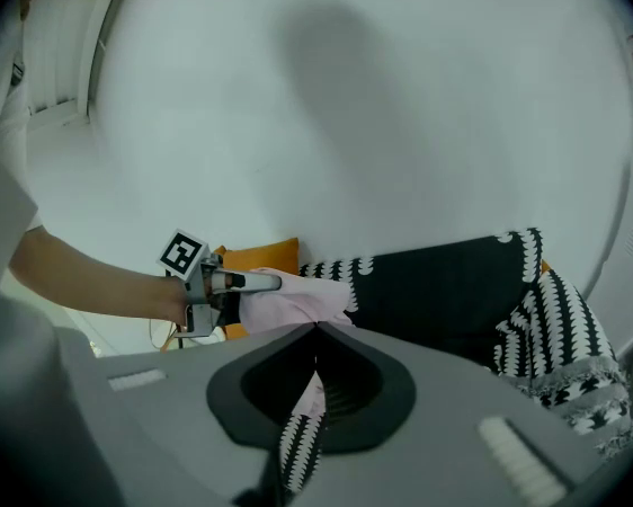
Please tell me the depth of pixel <422, 292> as seen from the camera.
Answer: 51.3 centimetres
When you look at this picture and think about how far things are from the camera, which would you say is nearer, pixel <338, 170> or pixel <345, 131>?
Answer: Pixel <345, 131>
What's the camera depth reading for pixel <302, 144>?
Answer: 43.1 centimetres
Does the gap between the lens and pixel <381, 154> exceed 50 centimetres? Return a boolean.
Answer: False
Pick the nearer of pixel <355, 312> and pixel <338, 158>.
Answer: Pixel <338, 158>
Distance between pixel <338, 170> and pixel <381, 154> please
Answer: 12.5 centimetres
